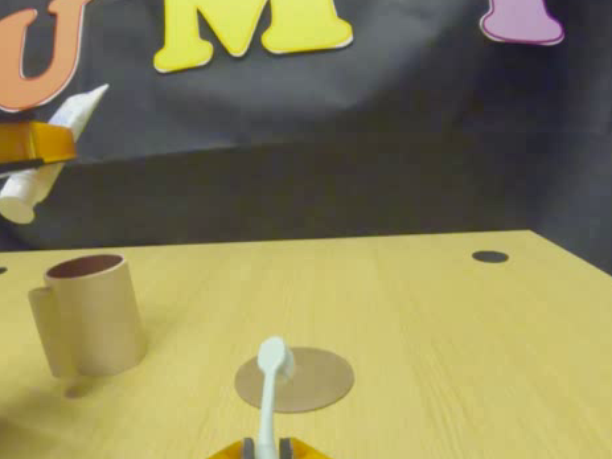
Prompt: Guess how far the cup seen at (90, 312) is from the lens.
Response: About 29.4 cm from the camera.

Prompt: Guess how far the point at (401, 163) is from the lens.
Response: About 64.3 cm from the camera.

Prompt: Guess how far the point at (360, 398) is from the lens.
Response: About 26.3 cm from the camera.

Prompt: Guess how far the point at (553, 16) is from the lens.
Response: About 49.8 cm from the camera.

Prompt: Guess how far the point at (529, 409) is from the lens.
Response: About 22.4 cm from the camera.

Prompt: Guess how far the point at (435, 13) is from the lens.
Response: About 55.5 cm from the camera.

